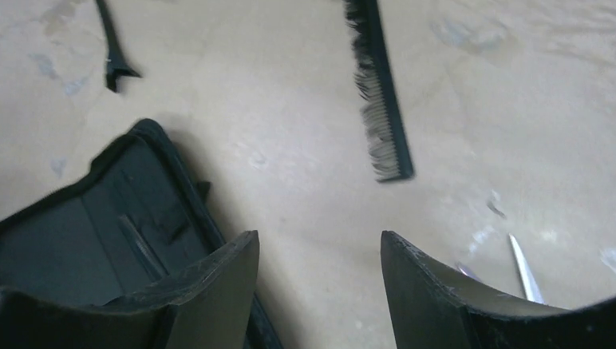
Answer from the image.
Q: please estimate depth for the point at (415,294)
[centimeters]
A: 9.4
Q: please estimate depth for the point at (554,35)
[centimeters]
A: 20.5
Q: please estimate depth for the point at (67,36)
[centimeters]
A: 31.4
